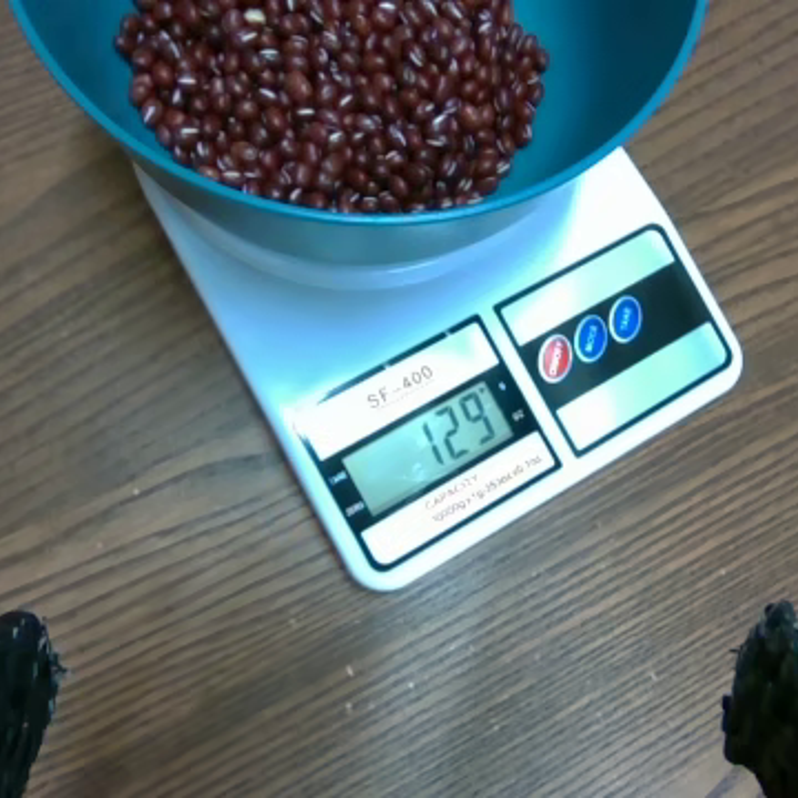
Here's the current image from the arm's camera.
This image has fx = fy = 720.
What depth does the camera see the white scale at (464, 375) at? 22.7 cm
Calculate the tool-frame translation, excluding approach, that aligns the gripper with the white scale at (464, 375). 1.8 cm right, 2.0 cm down
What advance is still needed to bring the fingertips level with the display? 12.3 cm
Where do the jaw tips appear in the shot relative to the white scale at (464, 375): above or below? below
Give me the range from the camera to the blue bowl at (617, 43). 20.3 cm
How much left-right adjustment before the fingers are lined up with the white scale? 1.8 cm right
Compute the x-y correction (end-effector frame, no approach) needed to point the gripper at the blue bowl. 6.0 cm right, 7.4 cm up
